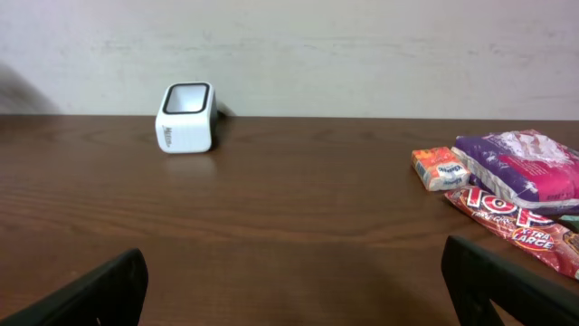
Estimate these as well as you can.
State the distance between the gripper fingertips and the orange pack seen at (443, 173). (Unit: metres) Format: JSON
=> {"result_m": 0.350}
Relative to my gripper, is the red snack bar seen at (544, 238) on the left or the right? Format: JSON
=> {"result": "right"}
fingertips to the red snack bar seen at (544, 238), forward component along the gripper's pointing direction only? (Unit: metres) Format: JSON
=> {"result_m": 0.166}
